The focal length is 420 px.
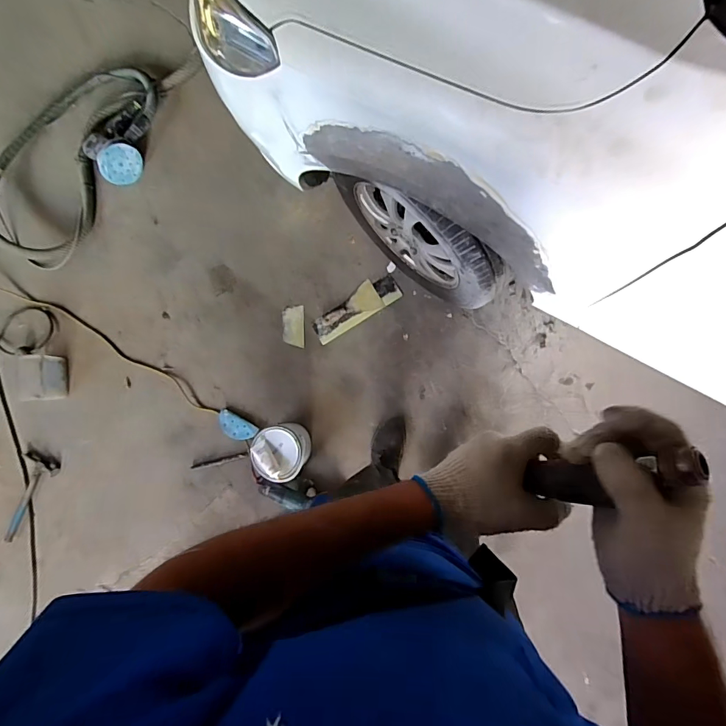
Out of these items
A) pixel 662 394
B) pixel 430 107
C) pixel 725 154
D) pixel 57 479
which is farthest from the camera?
pixel 57 479

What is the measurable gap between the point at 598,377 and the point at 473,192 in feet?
2.652

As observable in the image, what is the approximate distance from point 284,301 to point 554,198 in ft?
3.125

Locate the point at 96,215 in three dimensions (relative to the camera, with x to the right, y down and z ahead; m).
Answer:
(-0.941, -0.520, 1.497)

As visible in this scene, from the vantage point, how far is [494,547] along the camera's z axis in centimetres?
127.9

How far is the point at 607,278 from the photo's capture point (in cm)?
74.6

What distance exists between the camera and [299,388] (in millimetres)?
1387

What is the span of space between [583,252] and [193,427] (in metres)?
1.232

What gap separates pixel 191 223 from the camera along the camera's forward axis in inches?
57.99

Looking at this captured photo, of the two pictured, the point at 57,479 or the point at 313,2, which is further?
the point at 57,479

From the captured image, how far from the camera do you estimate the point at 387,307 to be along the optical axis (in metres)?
1.383

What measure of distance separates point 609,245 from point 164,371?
51.56 inches

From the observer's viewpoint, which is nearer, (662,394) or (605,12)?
(605,12)

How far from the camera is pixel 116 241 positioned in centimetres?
148.6

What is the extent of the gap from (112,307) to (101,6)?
1101 millimetres

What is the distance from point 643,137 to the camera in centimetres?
52.5

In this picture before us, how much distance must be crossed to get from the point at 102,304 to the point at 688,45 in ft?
5.327

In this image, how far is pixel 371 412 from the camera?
1.351 meters

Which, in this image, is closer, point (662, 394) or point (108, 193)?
point (662, 394)

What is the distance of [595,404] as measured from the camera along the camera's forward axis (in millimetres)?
1256

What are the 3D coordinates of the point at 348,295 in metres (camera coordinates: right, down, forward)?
(-0.050, -0.225, 1.420)

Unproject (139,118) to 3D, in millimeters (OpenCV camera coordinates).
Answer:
(-769, -843, 1460)

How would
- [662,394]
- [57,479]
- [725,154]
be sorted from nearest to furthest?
[725,154] → [662,394] → [57,479]
